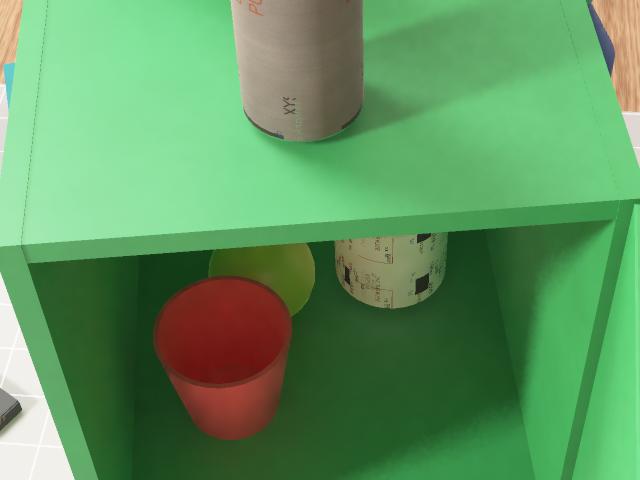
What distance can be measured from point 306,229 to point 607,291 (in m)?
0.14

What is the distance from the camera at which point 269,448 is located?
2.573 feet

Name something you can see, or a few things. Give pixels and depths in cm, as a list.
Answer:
- cup (223, 350): 81.3 cm

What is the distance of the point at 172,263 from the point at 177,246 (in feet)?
1.20

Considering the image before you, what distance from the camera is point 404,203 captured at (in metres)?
0.52

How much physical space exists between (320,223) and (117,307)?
0.28 meters

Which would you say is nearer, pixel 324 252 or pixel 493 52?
pixel 493 52

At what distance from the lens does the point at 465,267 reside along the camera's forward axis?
0.87 m

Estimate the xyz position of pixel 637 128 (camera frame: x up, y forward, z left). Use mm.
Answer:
(85, 972, -242)

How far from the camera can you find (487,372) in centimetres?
81.5

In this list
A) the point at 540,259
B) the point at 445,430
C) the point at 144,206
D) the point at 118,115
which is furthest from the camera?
the point at 445,430

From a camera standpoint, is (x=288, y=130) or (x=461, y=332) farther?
(x=461, y=332)

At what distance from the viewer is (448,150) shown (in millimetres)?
538

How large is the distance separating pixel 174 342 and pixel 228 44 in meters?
0.25

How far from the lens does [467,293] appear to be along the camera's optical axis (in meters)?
0.86

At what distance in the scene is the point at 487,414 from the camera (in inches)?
31.28

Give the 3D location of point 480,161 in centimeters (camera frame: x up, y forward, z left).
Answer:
(3.3, 53.3, -6.7)

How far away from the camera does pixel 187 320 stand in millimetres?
783
